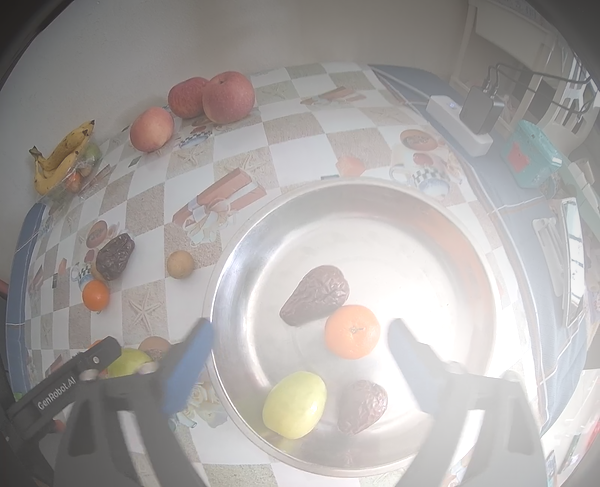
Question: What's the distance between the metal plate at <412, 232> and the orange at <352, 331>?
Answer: 10.7 cm.

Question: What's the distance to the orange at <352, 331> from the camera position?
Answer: 13.7 cm.

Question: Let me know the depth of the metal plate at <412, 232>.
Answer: 18.5 cm.

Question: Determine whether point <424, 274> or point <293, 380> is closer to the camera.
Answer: Point <293, 380>.

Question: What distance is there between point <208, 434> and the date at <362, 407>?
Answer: 12.9 cm.

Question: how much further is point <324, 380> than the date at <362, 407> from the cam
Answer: 3.4 cm.

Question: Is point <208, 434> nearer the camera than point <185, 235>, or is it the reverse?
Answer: Point <208, 434>.

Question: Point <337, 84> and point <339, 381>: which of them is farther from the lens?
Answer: Point <337, 84>.

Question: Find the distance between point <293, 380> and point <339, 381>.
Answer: 4.1 cm.

